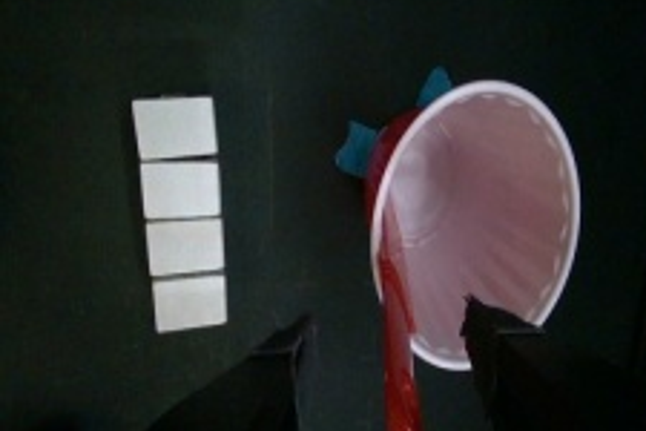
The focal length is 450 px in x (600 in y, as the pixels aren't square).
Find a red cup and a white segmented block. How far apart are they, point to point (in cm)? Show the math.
Red cup: at (489, 211), depth ≈ 28.2 cm
White segmented block: at (182, 211), depth ≈ 23.2 cm
Offset in the image plane ≈ 17.1 cm
Depth offset = 28.2 - 23.2 = 5.0 cm
Total distance = √(offset in the image plane² + depth offset²) = √(17.1² + 5.0²) = 17.8 cm
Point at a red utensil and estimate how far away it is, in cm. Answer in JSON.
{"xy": [400, 340], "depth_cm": 15.0}
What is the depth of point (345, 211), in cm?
30.1
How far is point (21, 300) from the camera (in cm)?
24.4
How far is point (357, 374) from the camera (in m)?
0.328
